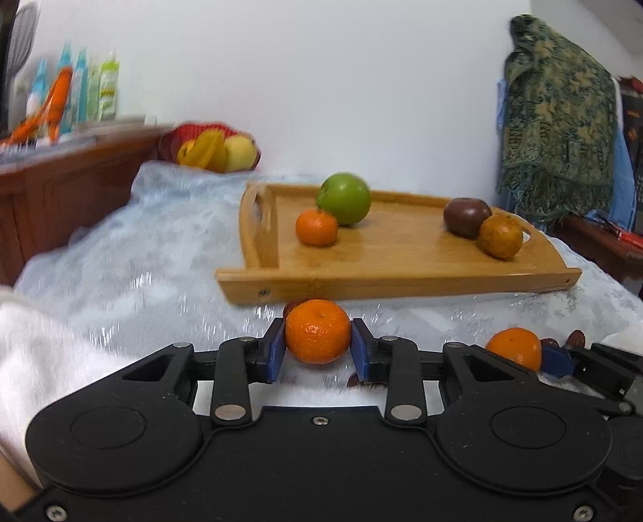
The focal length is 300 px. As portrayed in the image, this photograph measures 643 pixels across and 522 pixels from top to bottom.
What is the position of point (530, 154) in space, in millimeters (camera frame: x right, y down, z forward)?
(575, -269, 643)

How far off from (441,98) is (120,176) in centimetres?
79.5

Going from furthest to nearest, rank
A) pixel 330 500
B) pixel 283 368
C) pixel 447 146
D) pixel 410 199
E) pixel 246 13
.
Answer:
pixel 447 146
pixel 246 13
pixel 410 199
pixel 283 368
pixel 330 500

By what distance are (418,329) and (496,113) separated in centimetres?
85.0

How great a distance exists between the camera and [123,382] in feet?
0.202

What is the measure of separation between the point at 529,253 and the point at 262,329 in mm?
331

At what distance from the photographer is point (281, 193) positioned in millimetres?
419

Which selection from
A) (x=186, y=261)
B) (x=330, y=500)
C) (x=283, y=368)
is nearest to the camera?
(x=330, y=500)

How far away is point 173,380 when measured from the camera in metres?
0.071

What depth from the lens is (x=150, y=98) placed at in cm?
62.9

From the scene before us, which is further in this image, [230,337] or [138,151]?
[138,151]

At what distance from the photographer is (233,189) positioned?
0.445 m

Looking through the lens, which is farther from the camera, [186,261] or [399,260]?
[399,260]

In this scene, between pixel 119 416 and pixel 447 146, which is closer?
pixel 119 416

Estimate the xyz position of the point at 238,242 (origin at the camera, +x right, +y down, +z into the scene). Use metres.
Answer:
(-0.081, -0.010, 0.290)

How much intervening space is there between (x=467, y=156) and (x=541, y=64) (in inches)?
16.36

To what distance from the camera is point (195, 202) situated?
39.7 cm

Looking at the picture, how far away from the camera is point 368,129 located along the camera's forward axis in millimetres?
733

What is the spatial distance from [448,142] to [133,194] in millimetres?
783

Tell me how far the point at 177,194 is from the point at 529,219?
0.860 m

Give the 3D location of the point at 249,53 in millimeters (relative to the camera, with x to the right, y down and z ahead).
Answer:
(-179, -501, 619)

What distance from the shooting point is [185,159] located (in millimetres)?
498

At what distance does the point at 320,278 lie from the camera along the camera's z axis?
0.198 m
